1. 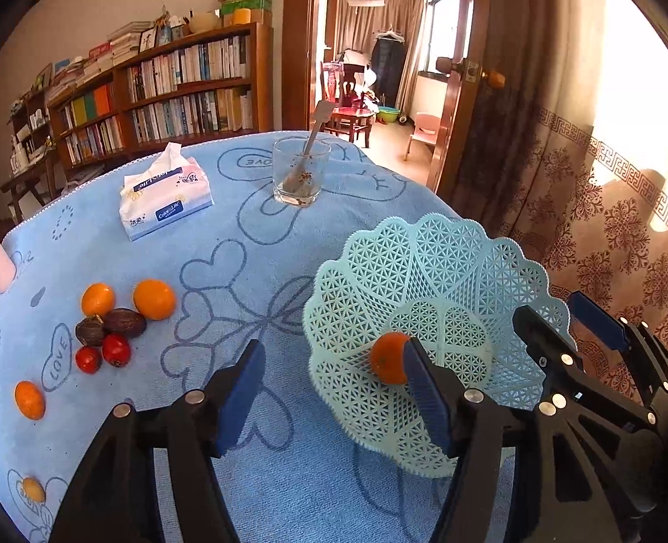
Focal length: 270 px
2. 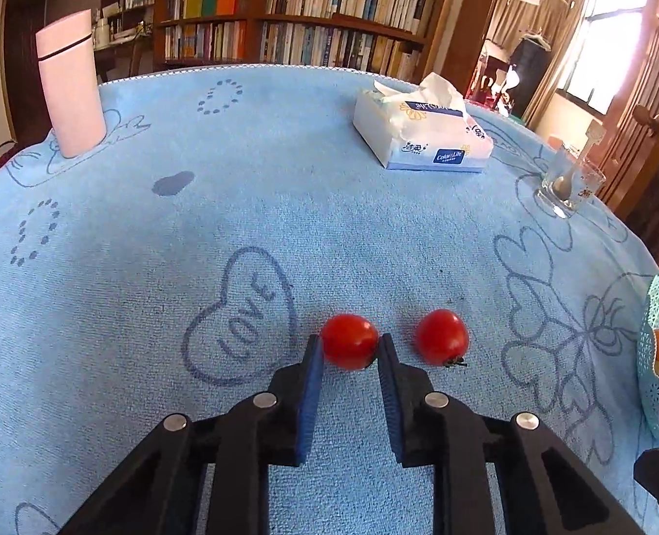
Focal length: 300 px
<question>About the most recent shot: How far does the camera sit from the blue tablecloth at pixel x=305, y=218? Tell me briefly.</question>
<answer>19.6 cm, roughly.</answer>
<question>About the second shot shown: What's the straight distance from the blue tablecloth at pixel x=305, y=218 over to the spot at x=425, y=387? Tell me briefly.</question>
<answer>About 13.9 cm.</answer>
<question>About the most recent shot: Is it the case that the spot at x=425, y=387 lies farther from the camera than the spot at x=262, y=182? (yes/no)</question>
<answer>no</answer>
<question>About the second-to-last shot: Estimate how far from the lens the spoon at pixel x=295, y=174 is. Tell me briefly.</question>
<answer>30.6 cm.</answer>
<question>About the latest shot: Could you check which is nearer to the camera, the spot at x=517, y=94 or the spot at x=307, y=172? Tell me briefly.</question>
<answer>Should be the spot at x=307, y=172.</answer>
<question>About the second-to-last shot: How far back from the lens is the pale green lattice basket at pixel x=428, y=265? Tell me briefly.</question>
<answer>24.4 cm from the camera.</answer>
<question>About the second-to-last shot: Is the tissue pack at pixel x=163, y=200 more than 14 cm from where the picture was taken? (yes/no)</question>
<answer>yes</answer>
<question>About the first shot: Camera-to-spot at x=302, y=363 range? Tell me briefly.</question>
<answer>Estimated at 19.9 cm.</answer>
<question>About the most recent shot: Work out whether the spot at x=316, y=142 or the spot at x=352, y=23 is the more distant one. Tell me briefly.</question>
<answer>Probably the spot at x=352, y=23.</answer>
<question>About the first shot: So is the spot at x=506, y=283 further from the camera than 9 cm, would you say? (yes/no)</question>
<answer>yes</answer>
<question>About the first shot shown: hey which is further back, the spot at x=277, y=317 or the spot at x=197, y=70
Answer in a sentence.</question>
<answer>The spot at x=197, y=70 is the more distant one.</answer>
